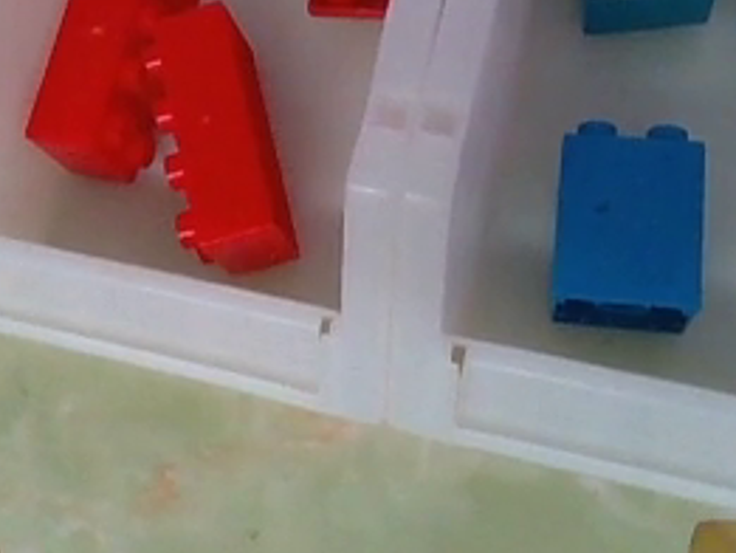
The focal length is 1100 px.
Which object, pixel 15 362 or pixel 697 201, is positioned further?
pixel 15 362

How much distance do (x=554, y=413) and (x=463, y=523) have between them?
0.052 meters

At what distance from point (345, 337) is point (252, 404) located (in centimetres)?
6.0

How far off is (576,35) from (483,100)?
77 millimetres

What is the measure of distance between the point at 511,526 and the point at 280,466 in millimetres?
59

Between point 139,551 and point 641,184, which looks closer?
point 641,184

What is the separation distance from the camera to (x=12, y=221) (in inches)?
11.19

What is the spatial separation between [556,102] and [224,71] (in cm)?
8.7

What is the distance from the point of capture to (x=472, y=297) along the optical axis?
10.60 inches

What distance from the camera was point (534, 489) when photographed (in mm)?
272

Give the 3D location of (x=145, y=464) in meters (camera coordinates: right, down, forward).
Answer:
(-0.058, 0.048, 0.289)

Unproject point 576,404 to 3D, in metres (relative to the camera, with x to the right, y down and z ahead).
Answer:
(0.043, 0.026, 0.232)

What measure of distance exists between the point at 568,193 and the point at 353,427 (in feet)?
0.267

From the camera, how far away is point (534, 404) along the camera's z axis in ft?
0.771

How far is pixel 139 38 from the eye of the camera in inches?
11.20

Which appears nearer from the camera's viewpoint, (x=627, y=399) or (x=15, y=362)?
(x=627, y=399)

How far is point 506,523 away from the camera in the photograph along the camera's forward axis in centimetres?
27.1

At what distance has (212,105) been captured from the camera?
271 millimetres

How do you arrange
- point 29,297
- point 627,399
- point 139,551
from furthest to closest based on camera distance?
point 139,551 > point 29,297 > point 627,399

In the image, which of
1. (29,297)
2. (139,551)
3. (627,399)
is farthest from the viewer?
(139,551)

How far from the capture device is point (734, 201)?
27.6 cm

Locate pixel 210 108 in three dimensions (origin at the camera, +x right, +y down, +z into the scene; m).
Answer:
(-0.040, -0.042, 0.271)

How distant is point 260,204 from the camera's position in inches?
10.34
